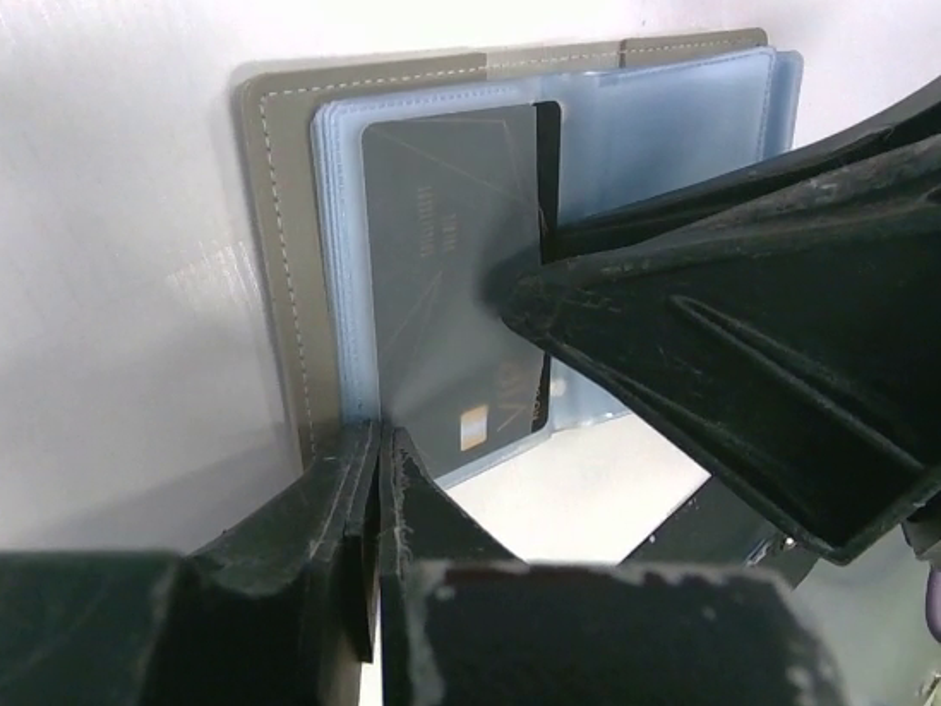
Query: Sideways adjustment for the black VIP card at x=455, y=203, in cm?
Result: Right: 1.7 centimeters.
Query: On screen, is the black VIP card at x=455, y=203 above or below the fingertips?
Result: Above.
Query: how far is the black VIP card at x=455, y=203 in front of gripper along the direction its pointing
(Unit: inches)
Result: 1.5 inches.
